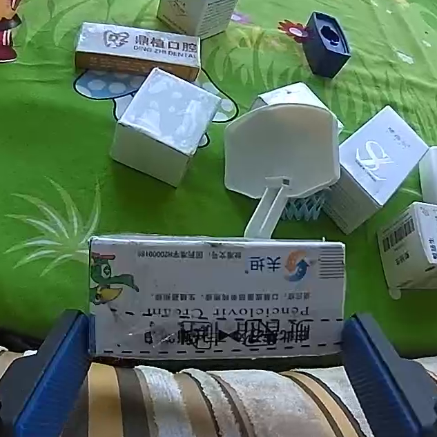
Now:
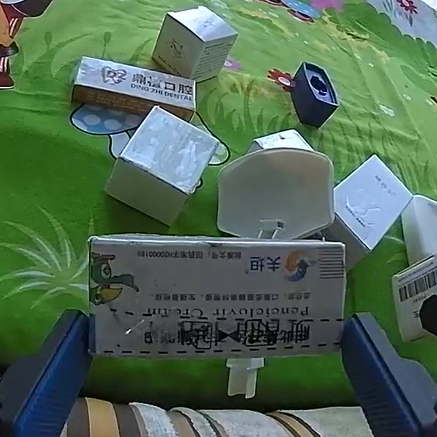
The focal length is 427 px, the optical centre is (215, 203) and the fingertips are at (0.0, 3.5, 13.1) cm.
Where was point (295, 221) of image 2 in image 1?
[301, 177]
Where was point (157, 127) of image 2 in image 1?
[157, 89]
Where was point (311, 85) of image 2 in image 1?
[322, 35]
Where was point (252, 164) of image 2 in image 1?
[257, 121]
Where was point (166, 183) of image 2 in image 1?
[167, 146]
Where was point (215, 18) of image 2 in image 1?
out of view
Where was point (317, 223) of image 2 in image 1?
[324, 179]
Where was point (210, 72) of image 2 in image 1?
[217, 28]
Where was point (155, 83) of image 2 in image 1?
[158, 43]
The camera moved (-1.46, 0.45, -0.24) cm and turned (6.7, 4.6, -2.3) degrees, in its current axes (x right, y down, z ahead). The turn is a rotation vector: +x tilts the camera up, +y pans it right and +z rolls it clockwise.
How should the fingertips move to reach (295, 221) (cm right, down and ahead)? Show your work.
Same point in image 1: (301, 177)
Lens distortion: small
Without the rotation = (301, 177) rotated by (-6.7, -4.6, 2.3) degrees = (266, 230)
Parallax in x = 266 − 295 = -29 px
Pixels from centre = 266 − 215 = 51 px
Depth = (focal length × move right − pixels from centre × move ahead) ÷ parallax = (427 × (-1.46) − 51 × (-0.24)) ÷ (-29) = (-623.42 − (-12.24)) ÷ (-29) = -611.18 ÷ (-29) = 21.1 cm
Right of the camera = (x − centre x) × depth ÷ focal length = (295 − 215) × 21.1 ÷ 427 = 4.0 cm
Down from the camera = (y − centre y) × depth ÷ focal length = (221 − 203) × 21.1 ÷ 427 = 0.9 cm
From the fingertips = (right, down, depth) − fingertips = (4.0, 0.9, 21.1) − (0.0, 3.5, 13.1) = (4.0, -2.6, 8.0) cm
Between the fingers? no
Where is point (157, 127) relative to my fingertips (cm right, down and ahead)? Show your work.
Same point in image 1: (157, 89)
Lens distortion: small
Without the rotation = (157, 89) rotated by (-6.7, -4.6, 2.3) degrees = (127, 137)
Parallax in x = 127 − 157 = -30 px
Pixels from centre = 127 − 215 = -88 px
Depth = (focal length × move right − pixels from centre × move ahead) ÷ parallax = (427 × (-1.46) − (-88) × (-0.24)) ÷ (-30) = (-623.42 − 21.12) ÷ (-30) = -644.54 ÷ (-30) = 21.5 cm
Right of the camera = (x − centre x) × depth ÷ focal length = (157 − 215) × 21.5 ÷ 427 = -2.9 cm
Down from the camera = (y − centre y) × depth ÷ focal length = (127 − 203) × 21.5 ÷ 427 = -3.8 cm
From the fingertips = (right, down, depth) − fingertips = (-2.9, -3.8, 21.5) − (0.0, 3.5, 13.1) = (-2.9, -7.3, 8.4) cm
Between the fingers? no
